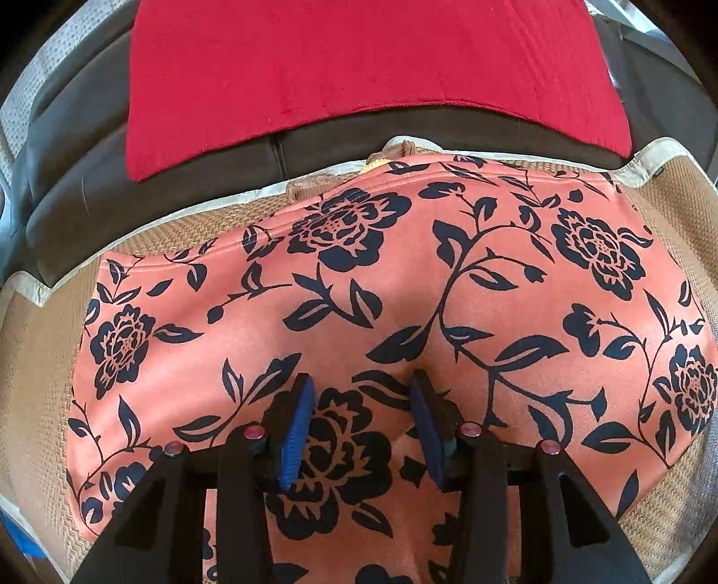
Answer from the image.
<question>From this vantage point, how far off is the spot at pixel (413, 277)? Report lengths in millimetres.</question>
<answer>142 millimetres.</answer>
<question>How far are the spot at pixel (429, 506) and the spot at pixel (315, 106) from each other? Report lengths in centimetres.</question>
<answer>38.8 centimetres.</answer>
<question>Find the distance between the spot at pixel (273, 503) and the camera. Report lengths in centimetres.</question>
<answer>9.6 centimetres.</answer>
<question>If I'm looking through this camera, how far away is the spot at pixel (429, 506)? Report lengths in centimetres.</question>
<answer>8.6 centimetres.</answer>
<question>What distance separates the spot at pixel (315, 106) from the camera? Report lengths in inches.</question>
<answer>10.9 inches.</answer>
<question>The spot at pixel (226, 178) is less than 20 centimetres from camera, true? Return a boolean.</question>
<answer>False</answer>
